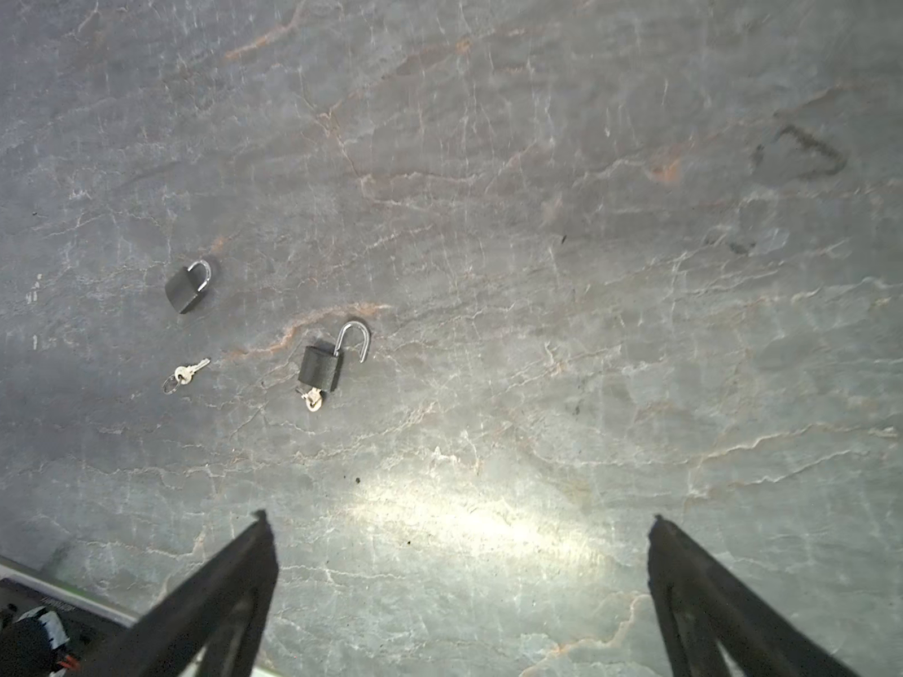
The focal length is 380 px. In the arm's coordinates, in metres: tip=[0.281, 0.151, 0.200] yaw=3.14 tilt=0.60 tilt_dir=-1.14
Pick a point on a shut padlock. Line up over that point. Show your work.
Shut padlock: pixel (187, 289)
Where the gripper would land: (529, 418)
Offset right in the image ≈ -0.314 m
Offset up in the image ≈ 0.102 m
Image right, in the arm's axes = (cos(yaw), sin(yaw)) = (cos(3.14), sin(3.14)) = (-1.000, 0.002)
Image up, in the arm's axes = (-sin(yaw), cos(yaw)) = (-0.002, -1.000)
Move = offset right · image right + offset up · image up = -0.314 · (-1.000, 0.002) + 0.102 · (-0.002, -1.000) = (0.314, -0.103) m
Goal = tip + move = (0.281, 0.151) + (0.314, -0.103) = (0.595, 0.048) m
Distance to move = √(0.314² + (-0.103)²) = 0.330 m
Lined up to begin with (within 0.02 m)? 0.330 ≥ 0.02, so no
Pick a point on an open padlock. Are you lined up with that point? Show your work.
Open padlock: pixel (323, 364)
Where the gripper would land: (529, 418)
Offset right in the image ≈ -0.164 m
Offset up in the image ≈ 0.037 m
Image right, in the arm's axes = (cos(yaw), sin(yaw)) = (cos(3.14), sin(3.14)) = (-1.000, 0.002)
Image up, in the arm's axes = (-sin(yaw), cos(yaw)) = (-0.002, -1.000)
Move = offset right · image right + offset up · image up = -0.164 · (-1.000, 0.002) + 0.037 · (-0.002, -1.000) = (0.164, -0.037) m
Goal = tip + move = (0.281, 0.151) + (0.164, -0.037) = (0.445, 0.114) m
Distance to move = √(0.164² + (-0.037)²) = 0.168 m
Lined up (within 0.02 m)? 0.168 ≥ 0.02, so no
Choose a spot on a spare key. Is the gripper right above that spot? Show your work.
Spare key: pixel (185, 371)
Where the gripper would land: (529, 418)
Offset right in the image ≈ -0.322 m
Offset up in the image ≈ 0.029 m
Image right, in the arm's axes = (cos(yaw), sin(yaw)) = (cos(3.14), sin(3.14)) = (-1.000, 0.002)
Image up, in the arm's axes = (-sin(yaw), cos(yaw)) = (-0.002, -1.000)
Move = offset right · image right + offset up · image up = -0.322 · (-1.000, 0.002) + 0.029 · (-0.002, -1.000) = (0.322, -0.030) m
Goal = tip + move = (0.281, 0.151) + (0.322, -0.030) = (0.603, 0.121) m
Distance to move = √(0.322² + (-0.030)²) = 0.323 m
Lined up (within 0.02 m)? 0.323 ≥ 0.02, so no
